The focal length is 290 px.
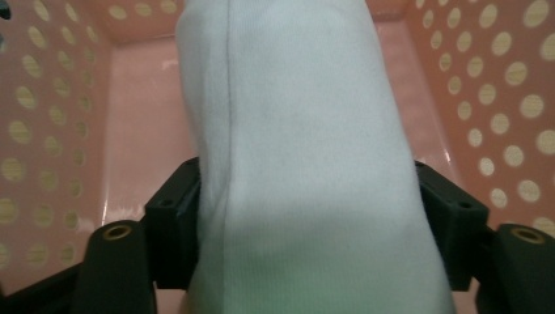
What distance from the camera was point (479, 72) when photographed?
0.133 m

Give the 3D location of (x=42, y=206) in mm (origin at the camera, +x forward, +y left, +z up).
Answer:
(114, 96, -20)

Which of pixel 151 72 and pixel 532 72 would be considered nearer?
pixel 532 72

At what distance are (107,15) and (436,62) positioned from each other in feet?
0.632

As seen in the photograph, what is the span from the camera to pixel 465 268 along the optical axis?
0.234ft

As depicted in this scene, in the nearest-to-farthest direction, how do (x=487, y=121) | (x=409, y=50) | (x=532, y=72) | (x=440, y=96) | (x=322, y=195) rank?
(x=322, y=195) < (x=532, y=72) < (x=487, y=121) < (x=440, y=96) < (x=409, y=50)

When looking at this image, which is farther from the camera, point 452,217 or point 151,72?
point 151,72

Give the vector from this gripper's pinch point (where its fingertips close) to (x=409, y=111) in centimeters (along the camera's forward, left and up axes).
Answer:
(5.6, -6.9, 3.5)

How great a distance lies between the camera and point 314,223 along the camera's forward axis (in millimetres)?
60

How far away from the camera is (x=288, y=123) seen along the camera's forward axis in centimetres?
6.7

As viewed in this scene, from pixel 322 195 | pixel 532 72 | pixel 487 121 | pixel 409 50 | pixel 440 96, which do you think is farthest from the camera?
pixel 409 50

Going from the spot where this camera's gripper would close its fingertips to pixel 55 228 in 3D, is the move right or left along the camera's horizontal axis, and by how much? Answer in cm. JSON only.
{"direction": "left", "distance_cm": 10.4}

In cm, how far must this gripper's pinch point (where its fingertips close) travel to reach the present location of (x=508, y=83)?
9.6

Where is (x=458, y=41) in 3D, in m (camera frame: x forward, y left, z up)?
(0.143, -0.092, 0.059)

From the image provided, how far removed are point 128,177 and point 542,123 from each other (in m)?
0.192

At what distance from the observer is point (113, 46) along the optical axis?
0.598 feet

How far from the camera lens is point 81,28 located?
0.501ft

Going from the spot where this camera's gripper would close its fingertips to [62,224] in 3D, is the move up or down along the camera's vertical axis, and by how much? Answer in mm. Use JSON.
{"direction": "down", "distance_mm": 22}

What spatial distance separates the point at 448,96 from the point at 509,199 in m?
0.061

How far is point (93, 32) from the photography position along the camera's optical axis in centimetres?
16.3

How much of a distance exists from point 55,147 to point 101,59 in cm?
6.9

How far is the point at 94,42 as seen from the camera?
0.163 meters

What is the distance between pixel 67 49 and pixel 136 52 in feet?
0.158

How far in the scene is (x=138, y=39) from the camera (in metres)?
0.184

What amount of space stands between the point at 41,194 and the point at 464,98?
0.652 feet

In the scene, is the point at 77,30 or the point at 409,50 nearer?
the point at 77,30

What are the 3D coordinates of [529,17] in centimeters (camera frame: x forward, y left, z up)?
(10.7, -9.6, 5.3)
